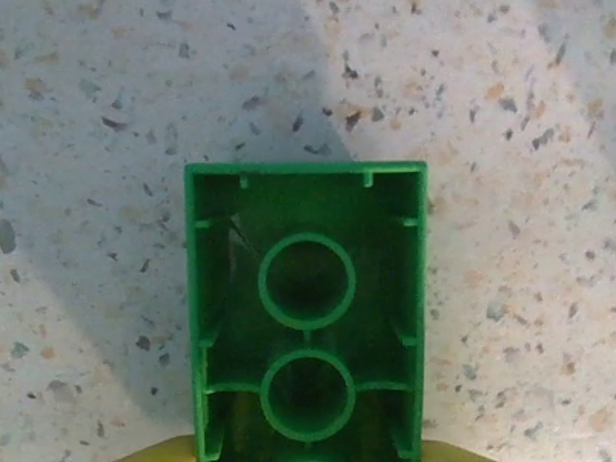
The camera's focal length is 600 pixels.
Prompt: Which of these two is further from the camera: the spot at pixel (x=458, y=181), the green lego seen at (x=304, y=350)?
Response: The spot at pixel (x=458, y=181).

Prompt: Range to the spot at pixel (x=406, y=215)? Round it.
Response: Roughly 8 centimeters.

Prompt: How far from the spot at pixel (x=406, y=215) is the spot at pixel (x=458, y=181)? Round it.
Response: Roughly 2 centimeters.

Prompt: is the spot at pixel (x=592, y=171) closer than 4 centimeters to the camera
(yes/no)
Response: No.

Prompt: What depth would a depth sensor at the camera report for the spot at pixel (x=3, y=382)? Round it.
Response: Roughly 10 centimeters.

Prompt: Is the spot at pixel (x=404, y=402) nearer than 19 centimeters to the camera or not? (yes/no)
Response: Yes.

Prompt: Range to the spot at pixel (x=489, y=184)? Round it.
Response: Roughly 10 centimeters.

